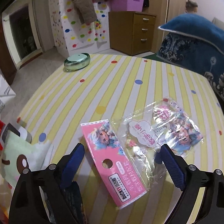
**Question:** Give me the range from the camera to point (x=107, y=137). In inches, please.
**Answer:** Its depth is about 4.4 inches.

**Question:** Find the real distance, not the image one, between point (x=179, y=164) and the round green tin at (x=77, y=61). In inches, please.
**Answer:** 10.3 inches

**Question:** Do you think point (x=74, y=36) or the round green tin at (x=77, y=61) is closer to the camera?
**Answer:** I'd say the round green tin at (x=77, y=61).

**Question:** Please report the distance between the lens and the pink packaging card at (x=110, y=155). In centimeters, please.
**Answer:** Approximately 10.4 centimeters.

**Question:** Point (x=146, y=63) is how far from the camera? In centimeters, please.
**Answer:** That's 23.6 centimeters.

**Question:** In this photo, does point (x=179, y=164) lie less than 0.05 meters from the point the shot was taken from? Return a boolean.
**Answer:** false

